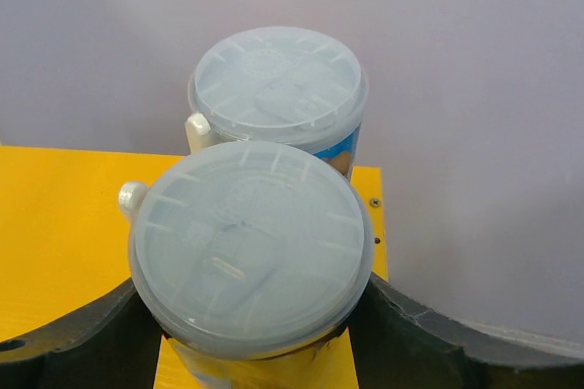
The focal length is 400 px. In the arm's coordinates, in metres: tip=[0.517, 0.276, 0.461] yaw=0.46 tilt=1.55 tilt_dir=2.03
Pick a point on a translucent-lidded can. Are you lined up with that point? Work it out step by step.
Translucent-lidded can: pixel (250, 243)
Spot straight below the gripper: (255, 273)
Gap right in the picture ~ 0.001 m
Gap up in the picture ~ -0.018 m (measured in the arm's xy plane; from this camera angle, the point appears above the landing spot)
Picture right, in the arm's axes = (cos(yaw), sin(yaw)) = (cos(0.46), sin(0.46)) = (0.896, 0.444)
Picture up, in the arm's axes = (-sin(yaw), cos(yaw)) = (-0.444, 0.896)
Move = gap right * picture right + gap up * picture up = 0.001 * (0.896, 0.444) + (-0.018) * (-0.444, 0.896) = (0.009, -0.016) m
New position = tip + move = (0.517, 0.276) + (0.009, -0.016) = (0.526, 0.260) m
Distance to move = sqrt(0.009**2 + (-0.016)**2) = 0.018 m
Lined up (within 0.02 m)? 0.018 < 0.02, so yes
